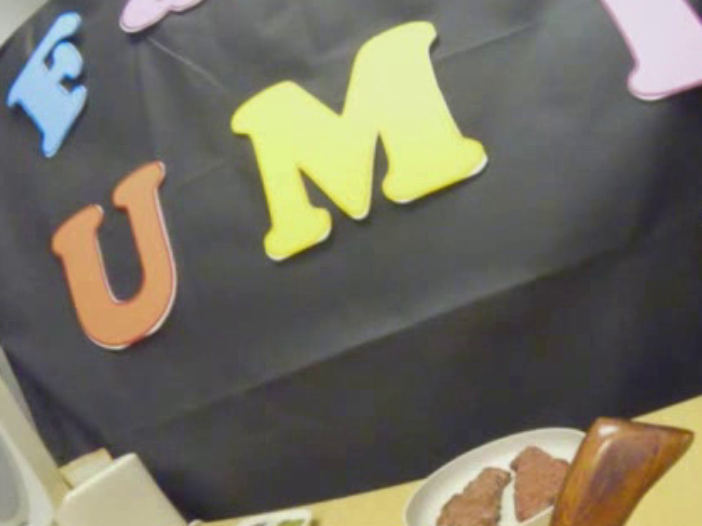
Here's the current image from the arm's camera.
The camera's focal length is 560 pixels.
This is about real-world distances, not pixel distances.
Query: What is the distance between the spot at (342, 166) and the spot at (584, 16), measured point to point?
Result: approx 40.5 centimeters
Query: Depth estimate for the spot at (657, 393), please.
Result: Approximately 59.5 centimeters.
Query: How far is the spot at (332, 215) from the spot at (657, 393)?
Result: 52.2 centimeters
